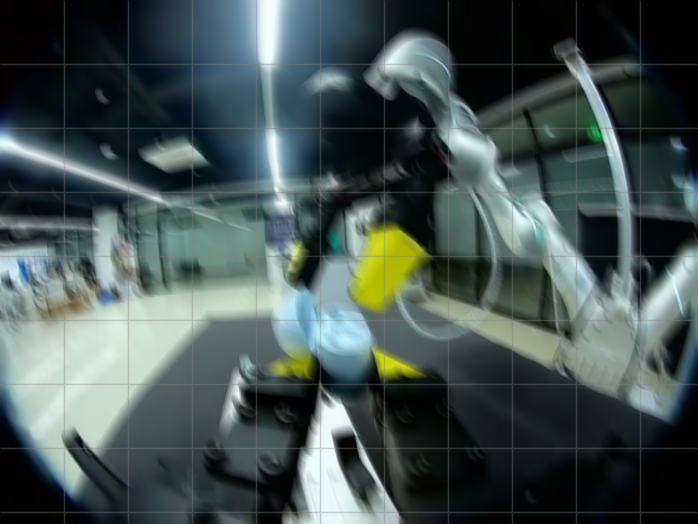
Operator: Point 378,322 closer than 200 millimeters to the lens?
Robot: No
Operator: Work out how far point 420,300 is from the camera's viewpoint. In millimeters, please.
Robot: 2996 millimeters
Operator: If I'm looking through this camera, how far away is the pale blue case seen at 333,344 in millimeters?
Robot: 99 millimeters
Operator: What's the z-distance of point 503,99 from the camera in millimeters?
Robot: 1882 millimeters
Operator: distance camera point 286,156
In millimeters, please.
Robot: 3980 millimeters
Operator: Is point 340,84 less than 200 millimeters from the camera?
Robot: Yes
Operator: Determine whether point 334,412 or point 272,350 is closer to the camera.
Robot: Point 334,412
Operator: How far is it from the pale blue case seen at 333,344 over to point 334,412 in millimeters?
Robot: 207 millimeters
